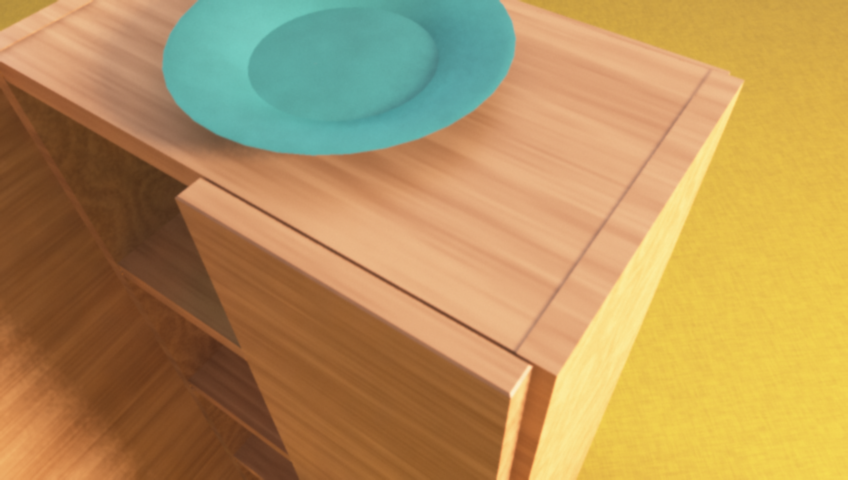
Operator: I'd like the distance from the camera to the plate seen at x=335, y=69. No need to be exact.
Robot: 32 cm
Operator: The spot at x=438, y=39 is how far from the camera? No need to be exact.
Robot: 33 cm
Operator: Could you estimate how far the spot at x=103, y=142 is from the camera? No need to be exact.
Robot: 41 cm
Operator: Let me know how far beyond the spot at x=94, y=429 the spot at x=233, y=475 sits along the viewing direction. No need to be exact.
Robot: 24 cm
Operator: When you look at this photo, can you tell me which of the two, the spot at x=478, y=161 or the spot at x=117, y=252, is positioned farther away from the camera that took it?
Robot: the spot at x=117, y=252
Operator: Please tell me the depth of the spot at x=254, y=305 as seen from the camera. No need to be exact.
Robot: 30 cm
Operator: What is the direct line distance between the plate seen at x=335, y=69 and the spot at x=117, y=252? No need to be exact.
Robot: 24 cm
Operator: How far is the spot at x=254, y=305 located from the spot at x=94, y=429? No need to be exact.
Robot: 32 cm
